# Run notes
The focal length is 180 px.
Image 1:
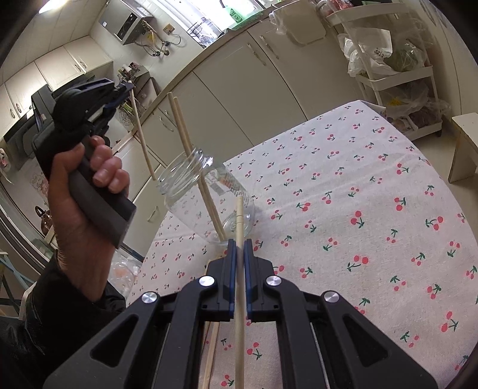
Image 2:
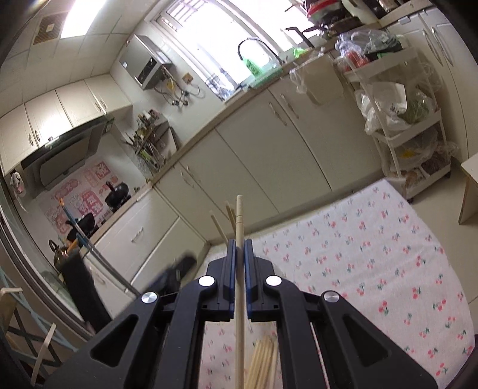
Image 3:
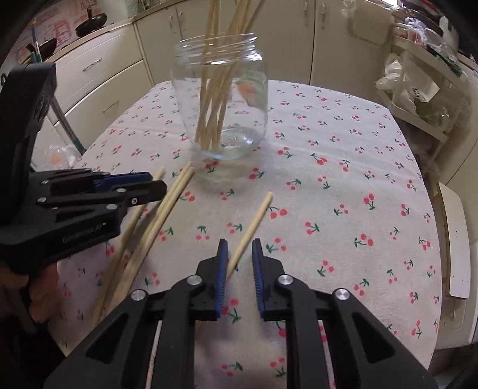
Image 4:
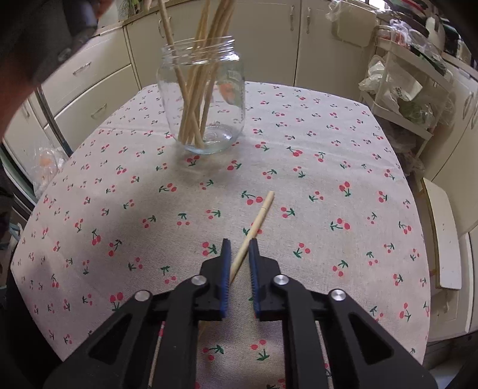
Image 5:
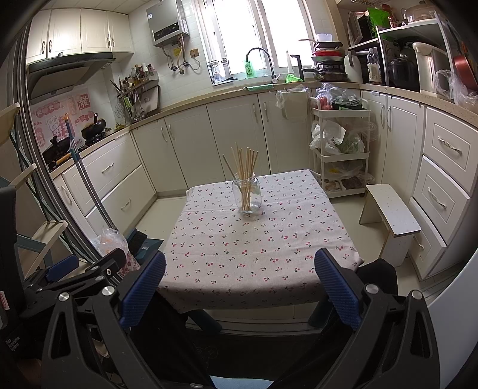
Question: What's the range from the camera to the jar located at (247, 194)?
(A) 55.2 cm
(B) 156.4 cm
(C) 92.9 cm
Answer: (A)

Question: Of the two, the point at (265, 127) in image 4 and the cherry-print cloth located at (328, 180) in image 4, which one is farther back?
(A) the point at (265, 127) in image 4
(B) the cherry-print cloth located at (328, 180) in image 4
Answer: (A)

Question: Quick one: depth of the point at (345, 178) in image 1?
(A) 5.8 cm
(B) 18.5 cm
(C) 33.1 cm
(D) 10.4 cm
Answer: (B)

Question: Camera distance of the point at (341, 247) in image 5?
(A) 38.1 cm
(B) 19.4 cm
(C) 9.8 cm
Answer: (A)

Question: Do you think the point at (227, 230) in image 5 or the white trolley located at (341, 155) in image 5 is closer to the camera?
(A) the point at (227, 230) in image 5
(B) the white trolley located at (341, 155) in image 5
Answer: (A)

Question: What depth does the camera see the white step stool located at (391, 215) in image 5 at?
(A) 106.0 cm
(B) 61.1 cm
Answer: (B)

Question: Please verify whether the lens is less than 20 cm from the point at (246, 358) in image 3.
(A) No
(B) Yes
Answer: (B)

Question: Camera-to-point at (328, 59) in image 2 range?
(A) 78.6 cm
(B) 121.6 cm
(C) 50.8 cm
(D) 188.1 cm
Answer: (C)

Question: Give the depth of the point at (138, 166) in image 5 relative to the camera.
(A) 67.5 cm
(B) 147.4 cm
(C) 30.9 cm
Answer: (B)

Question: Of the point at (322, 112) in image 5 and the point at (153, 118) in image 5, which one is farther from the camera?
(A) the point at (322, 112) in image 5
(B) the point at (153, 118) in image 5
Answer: (B)

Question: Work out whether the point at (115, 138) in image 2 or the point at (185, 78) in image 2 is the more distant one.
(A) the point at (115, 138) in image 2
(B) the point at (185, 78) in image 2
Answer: (A)

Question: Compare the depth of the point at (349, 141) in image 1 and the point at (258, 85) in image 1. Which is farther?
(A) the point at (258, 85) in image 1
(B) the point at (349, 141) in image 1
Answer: (A)

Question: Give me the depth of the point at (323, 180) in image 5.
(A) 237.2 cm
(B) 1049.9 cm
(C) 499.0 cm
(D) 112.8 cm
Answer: (D)

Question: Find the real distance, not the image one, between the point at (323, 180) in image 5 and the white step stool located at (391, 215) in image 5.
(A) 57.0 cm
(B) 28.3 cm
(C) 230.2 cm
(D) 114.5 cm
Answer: (A)

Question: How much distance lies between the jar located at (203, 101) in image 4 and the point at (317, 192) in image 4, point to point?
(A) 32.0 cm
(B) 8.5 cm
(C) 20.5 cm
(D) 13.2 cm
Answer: (D)

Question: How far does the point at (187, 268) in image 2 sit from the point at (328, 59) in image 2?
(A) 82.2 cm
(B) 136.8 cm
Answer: (A)

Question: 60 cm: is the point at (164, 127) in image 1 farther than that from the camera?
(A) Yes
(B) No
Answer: (A)

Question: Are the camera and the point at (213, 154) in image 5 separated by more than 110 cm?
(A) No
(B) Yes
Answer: (B)

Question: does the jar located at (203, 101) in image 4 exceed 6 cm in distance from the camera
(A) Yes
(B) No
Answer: (A)

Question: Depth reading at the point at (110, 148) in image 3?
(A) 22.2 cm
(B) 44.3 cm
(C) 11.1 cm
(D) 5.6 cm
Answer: (A)

